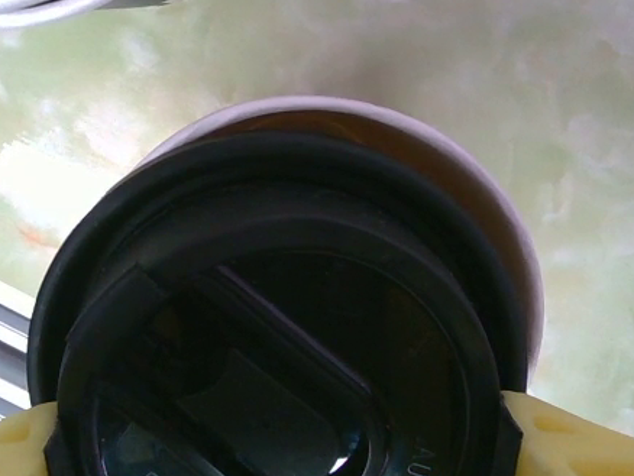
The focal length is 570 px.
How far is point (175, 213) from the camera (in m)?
0.088
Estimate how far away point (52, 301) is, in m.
0.095
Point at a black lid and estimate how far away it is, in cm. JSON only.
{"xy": [262, 349], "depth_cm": 8.3}
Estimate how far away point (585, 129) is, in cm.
20.2
